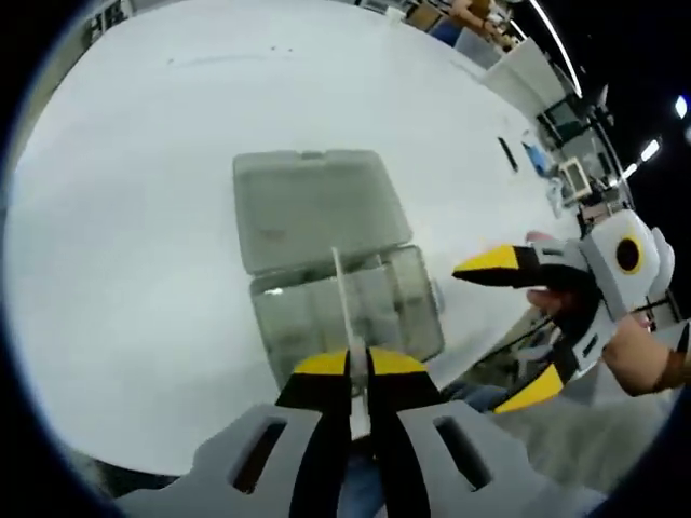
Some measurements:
What distance separates the point at (168, 173) from the camera? Close to 7.0 in.
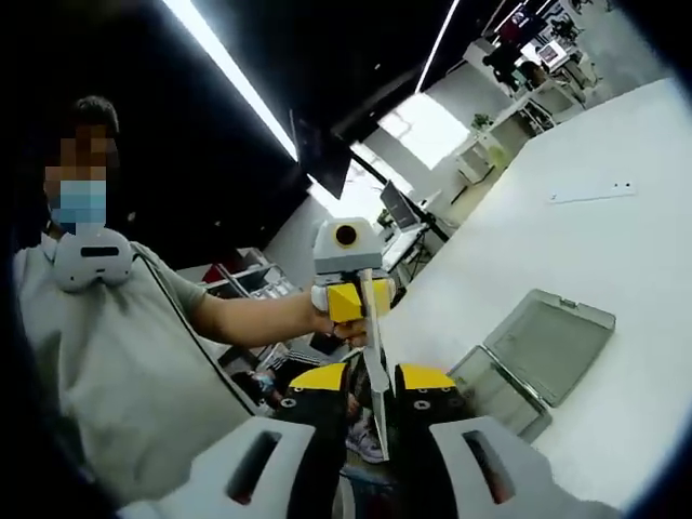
What distance separates the point at (294, 186) from the camera? Close to 161.5 in.
